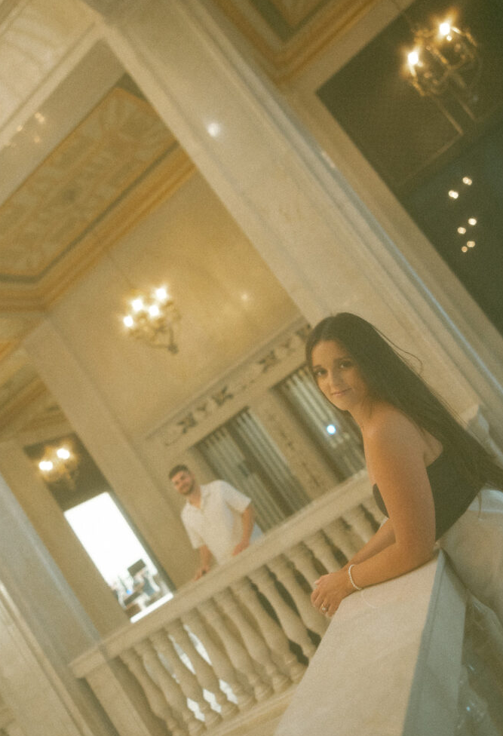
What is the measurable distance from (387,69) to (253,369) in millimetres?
3938

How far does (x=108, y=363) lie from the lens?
29.1 feet

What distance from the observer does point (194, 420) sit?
8.43 meters

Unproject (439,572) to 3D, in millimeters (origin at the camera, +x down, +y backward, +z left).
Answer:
(535, -1534, -490)

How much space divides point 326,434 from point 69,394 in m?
4.04

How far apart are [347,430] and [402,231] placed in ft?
9.23

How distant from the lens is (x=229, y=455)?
27.9 ft

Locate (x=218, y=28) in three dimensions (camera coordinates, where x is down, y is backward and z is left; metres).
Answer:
(-2.40, -4.18, 0.23)

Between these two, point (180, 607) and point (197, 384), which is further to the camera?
point (197, 384)

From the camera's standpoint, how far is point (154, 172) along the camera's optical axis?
7.97m

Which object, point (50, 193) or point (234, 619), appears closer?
point (234, 619)

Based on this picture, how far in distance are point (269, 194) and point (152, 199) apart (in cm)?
471

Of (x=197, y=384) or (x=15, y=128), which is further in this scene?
(x=197, y=384)

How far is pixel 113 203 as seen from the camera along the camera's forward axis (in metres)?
8.22

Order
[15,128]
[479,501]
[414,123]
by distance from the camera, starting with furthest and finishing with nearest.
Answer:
1. [414,123]
2. [15,128]
3. [479,501]

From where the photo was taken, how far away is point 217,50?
4.11 metres

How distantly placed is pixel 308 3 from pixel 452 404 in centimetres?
461

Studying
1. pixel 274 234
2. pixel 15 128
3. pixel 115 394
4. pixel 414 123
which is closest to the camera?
pixel 274 234

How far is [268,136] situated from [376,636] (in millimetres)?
3425

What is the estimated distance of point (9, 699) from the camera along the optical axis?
4084 millimetres

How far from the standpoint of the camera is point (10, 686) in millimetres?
4069

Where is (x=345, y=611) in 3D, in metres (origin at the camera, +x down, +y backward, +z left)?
(0.72, -1.73, -0.28)

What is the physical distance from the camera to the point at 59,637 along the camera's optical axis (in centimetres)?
408
